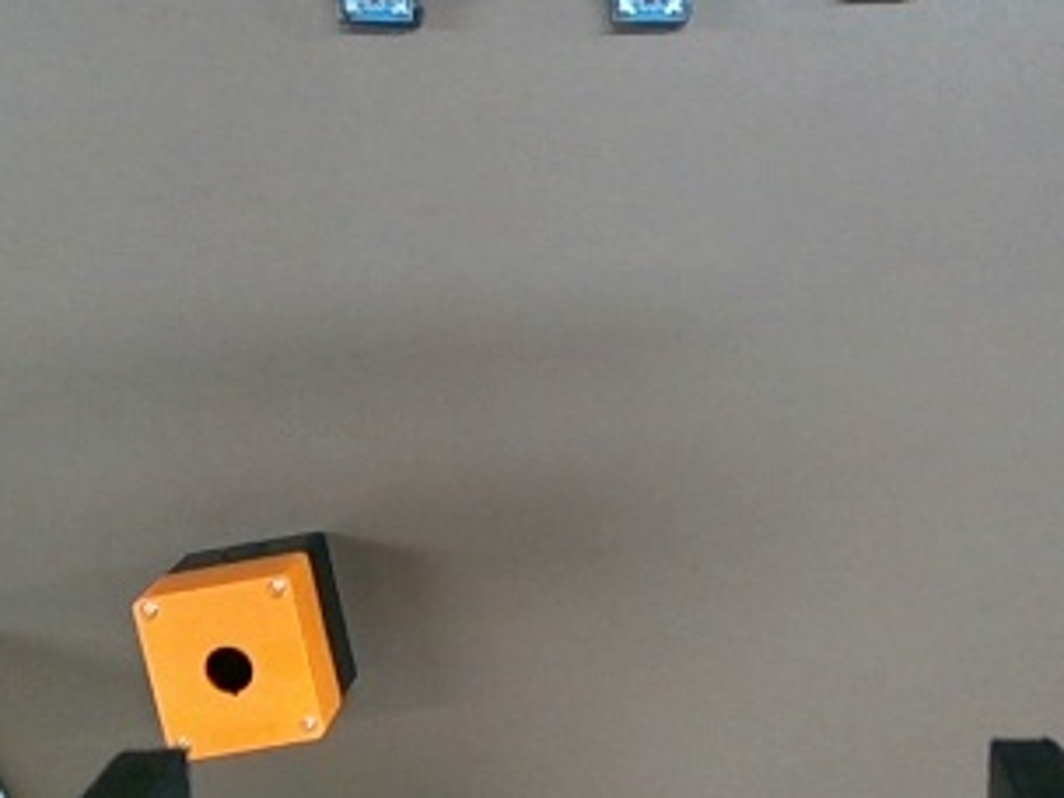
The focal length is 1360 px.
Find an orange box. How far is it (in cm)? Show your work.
Pixel: (246, 652)
Endpoints: (148, 668), (344, 629)
Span in the image = √((344 − 148)² + (668 − 629)²) = 200 px
Physical span ≈ 8.7 cm
Distance = focal length × physical span ÷ span in the image = 1360 × 8.7 ÷ 200 = 59.2 cm
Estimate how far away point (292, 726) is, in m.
0.606
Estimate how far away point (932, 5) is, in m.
0.623
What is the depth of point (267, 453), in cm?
65.3
